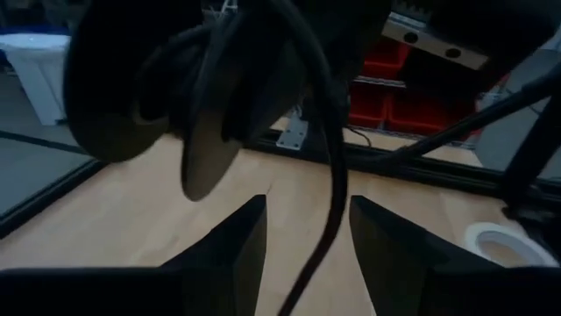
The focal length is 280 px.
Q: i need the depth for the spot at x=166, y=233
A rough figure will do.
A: Approx. 400 millimetres.
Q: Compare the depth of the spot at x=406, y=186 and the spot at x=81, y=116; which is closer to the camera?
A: The spot at x=81, y=116.
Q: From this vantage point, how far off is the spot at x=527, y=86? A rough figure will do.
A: Approx. 435 millimetres.
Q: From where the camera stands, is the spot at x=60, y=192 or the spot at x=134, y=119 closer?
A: The spot at x=134, y=119.
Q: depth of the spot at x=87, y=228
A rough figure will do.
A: Approx. 395 millimetres.
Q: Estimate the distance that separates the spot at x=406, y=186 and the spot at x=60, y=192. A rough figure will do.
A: Approx. 591 millimetres.
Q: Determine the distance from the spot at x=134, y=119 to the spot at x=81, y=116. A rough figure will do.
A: Approx. 18 millimetres.
